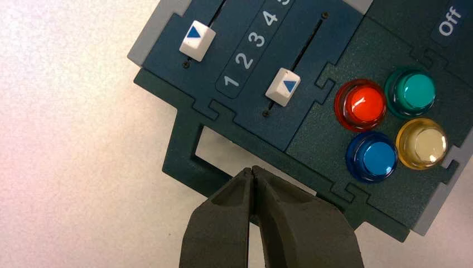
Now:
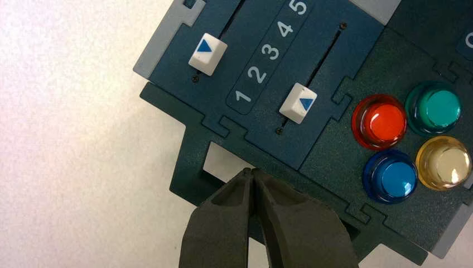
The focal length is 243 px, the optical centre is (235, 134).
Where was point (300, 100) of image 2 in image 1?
[284, 82]
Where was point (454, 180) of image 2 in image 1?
[432, 159]
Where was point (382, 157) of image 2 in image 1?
[364, 138]
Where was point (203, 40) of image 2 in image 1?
[193, 27]
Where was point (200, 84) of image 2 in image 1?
[190, 69]
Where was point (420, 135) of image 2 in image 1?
[399, 117]
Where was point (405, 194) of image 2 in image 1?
[386, 173]
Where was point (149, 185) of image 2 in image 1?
[144, 175]
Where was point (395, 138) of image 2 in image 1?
[376, 120]
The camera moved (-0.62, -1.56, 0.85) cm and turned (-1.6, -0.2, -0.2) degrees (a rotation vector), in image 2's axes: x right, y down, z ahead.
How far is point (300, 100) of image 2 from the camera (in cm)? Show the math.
Match in image 1: (284, 82)
Lens distortion: small
Corrected for the turn = (284, 82) rotated by (1.6, 0.2, 0.2) degrees = (285, 75)
Shift in y = 75 - 100 = -25 px
Pixels from centre = 75 - 134 = -59 px
Depth = (focal length · move down - pixels from centre · move ahead) / shift = (243 · (-1.56) - (-59) · 0.85) / (-25) = (-379.08 - (-50.15)) / (-25) = -328.93 / (-25) = 13.2 cm
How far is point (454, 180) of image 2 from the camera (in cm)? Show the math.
Match in image 1: (432, 159)
Lens distortion: small
Corrected for the turn = (432, 159) rotated by (1.6, 0.2, 0.2) degrees = (433, 153)
Shift in y = 153 - 180 = -27 px
Pixels from centre = 153 - 134 = 19 px
Depth = (focal length · move down - pixels from centre · move ahead) / shift = (243 · (-1.56) - 19 · 0.85) / (-27) = (-379.08 - 16.15) / (-27) = -395.23 / (-27) = 14.6 cm
